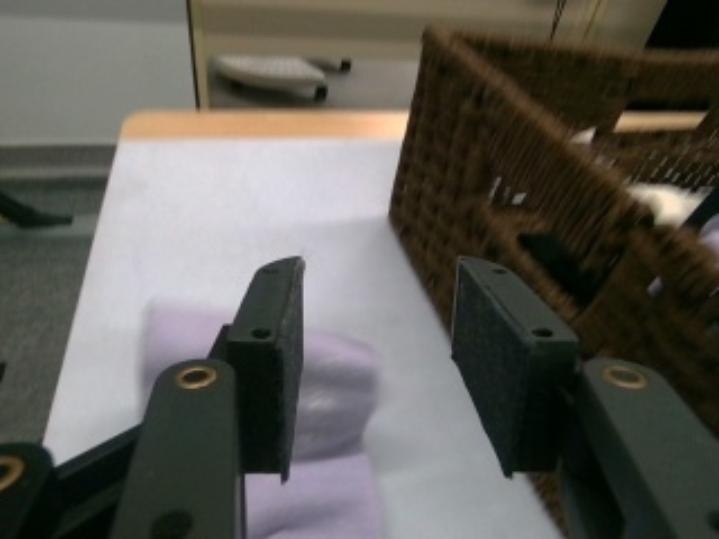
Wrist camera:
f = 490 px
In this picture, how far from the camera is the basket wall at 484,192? 23.0 cm.
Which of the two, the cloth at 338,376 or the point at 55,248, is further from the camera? The point at 55,248.
